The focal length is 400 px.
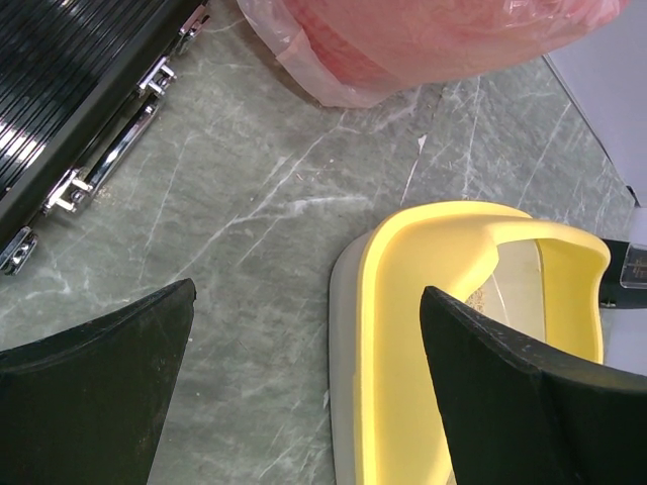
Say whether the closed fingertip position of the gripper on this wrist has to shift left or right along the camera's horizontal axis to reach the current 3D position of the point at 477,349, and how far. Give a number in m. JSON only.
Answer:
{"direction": "right", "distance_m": 0.043}

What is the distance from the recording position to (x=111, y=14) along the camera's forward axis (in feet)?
0.751

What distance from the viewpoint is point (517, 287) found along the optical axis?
0.477 m

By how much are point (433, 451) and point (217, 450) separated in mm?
172

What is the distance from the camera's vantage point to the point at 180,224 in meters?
0.309

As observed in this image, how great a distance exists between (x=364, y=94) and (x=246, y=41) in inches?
4.48

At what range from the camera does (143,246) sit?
0.961 feet

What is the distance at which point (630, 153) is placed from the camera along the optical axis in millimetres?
762

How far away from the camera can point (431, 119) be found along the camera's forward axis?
1.557 ft

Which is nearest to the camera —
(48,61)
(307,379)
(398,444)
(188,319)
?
(188,319)

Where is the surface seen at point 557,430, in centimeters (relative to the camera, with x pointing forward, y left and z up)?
(6.2, -3.7, -2.9)

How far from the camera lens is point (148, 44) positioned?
0.798 feet

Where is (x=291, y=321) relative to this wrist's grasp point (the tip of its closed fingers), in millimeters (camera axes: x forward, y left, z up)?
(213, 22, -53)

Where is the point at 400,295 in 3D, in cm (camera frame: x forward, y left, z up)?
(29.2, -5.8, -3.7)

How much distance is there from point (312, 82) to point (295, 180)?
0.086m

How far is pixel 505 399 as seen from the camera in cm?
7.9

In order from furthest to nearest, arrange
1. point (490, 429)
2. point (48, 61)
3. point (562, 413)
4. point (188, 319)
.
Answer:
point (48, 61) → point (188, 319) → point (490, 429) → point (562, 413)

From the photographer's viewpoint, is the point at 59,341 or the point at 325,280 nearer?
the point at 59,341

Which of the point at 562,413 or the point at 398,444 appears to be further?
the point at 398,444

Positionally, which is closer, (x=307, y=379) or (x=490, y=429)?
(x=490, y=429)

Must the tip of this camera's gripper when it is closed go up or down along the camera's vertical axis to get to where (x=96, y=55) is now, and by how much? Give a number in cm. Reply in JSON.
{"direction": "up", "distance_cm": 12.7}

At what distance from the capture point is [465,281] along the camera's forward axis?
0.263m

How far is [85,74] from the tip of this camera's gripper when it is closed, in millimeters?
186

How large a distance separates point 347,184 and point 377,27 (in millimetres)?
173

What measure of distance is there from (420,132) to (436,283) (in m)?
0.249

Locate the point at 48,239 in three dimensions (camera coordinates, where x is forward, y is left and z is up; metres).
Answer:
(0.260, 0.182, 0.003)

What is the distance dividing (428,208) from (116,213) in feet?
0.807
